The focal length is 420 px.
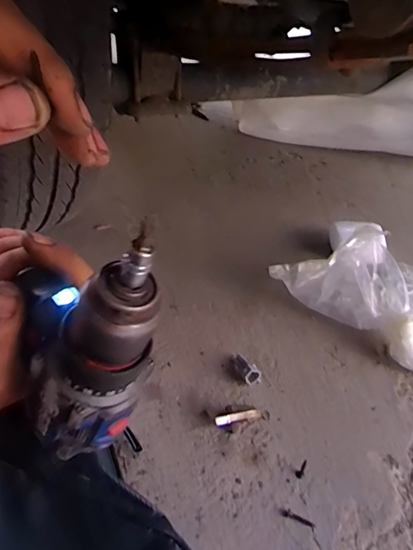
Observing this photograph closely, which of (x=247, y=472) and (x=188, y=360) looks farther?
(x=188, y=360)

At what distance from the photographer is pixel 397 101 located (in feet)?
3.442

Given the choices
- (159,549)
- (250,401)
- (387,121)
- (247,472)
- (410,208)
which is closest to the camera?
(159,549)

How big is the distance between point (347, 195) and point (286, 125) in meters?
0.383

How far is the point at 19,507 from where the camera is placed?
0.308 m

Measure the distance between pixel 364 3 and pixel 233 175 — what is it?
0.671 meters

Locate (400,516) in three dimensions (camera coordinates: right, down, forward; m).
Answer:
(0.190, 0.236, 0.410)

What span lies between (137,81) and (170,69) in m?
0.057

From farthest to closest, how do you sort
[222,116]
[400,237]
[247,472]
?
[222,116]
[400,237]
[247,472]

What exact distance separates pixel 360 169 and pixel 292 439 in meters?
0.819

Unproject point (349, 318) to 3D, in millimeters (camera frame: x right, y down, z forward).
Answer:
(182, 56, 536)

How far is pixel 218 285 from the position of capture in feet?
1.902

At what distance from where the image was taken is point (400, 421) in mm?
449

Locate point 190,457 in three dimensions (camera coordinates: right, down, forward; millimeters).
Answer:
(-15, 170, 391)

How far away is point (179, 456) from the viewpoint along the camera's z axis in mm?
389

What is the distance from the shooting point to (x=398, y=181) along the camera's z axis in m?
0.989

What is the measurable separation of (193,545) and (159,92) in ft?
2.146

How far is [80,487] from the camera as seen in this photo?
311 millimetres

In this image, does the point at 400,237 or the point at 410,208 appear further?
the point at 410,208

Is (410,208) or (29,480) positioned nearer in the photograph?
(29,480)

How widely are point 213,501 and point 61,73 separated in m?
0.345

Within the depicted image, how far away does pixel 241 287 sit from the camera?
58.3cm

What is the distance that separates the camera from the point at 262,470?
391 millimetres
